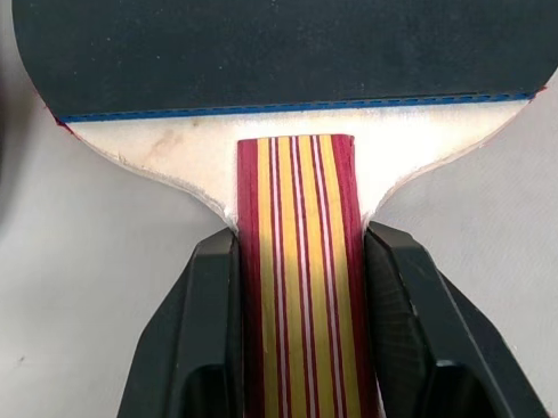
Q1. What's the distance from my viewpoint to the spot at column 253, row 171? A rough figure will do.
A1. 9 centimeters

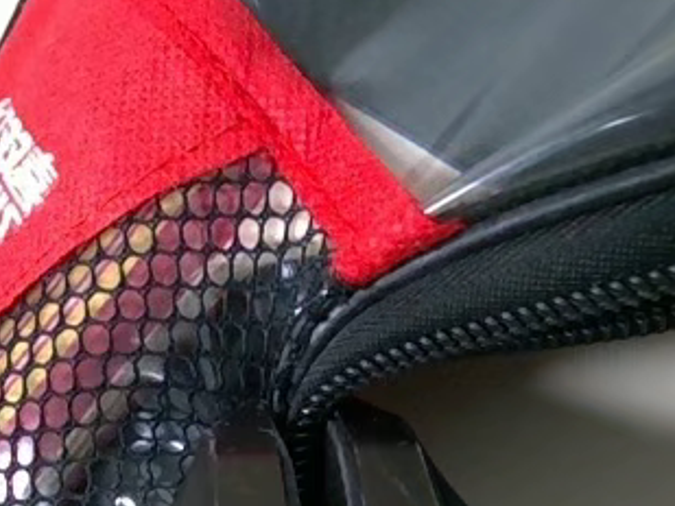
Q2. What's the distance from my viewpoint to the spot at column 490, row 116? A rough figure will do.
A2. 10 centimeters

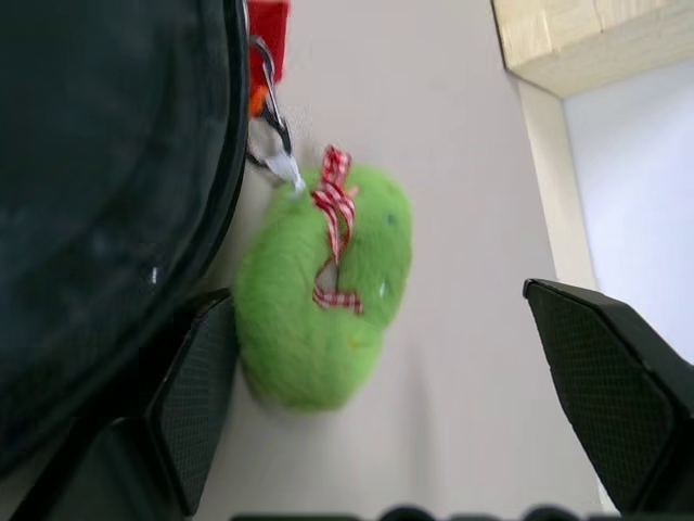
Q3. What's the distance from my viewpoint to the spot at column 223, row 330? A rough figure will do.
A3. 8 centimeters

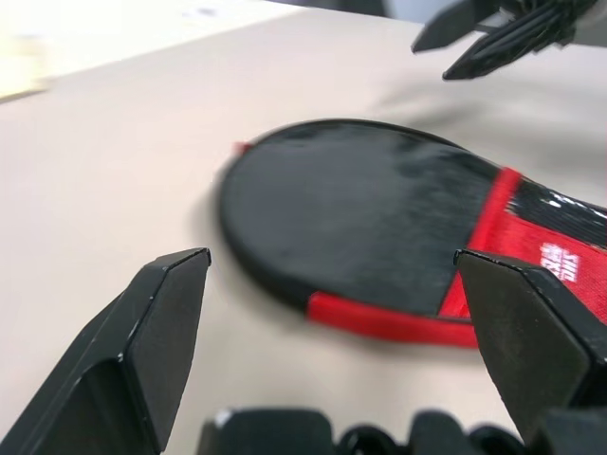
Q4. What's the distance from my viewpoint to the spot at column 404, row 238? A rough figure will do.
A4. 21 centimeters

